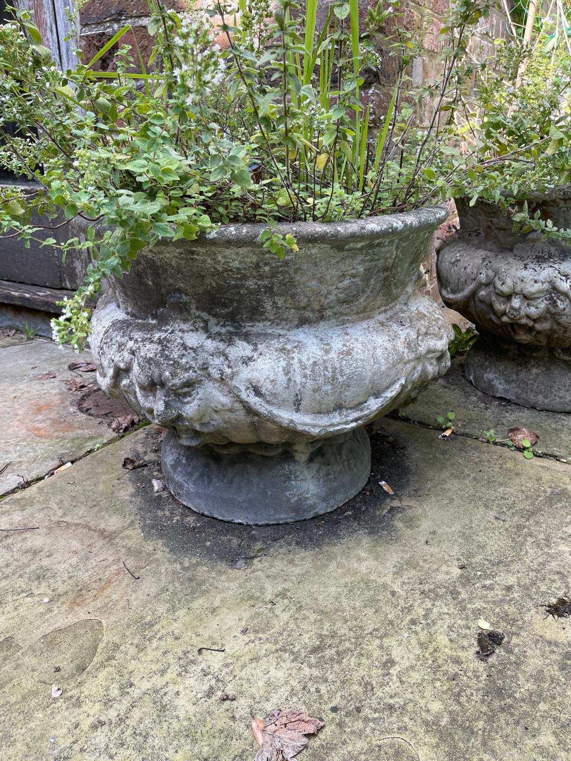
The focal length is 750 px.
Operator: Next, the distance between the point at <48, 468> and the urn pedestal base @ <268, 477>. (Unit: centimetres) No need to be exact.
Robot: Around 40 centimetres.
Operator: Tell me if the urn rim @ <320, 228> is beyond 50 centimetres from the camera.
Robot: yes
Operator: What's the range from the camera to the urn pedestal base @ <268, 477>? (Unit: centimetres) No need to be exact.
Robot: Its depth is about 107 centimetres.
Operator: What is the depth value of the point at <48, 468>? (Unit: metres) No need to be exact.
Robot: Close to 1.24 metres.
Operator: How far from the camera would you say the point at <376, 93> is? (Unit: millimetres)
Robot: Looks like 1377 millimetres.
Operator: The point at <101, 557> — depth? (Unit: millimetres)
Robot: The point at <101, 557> sits about 1018 millimetres away.
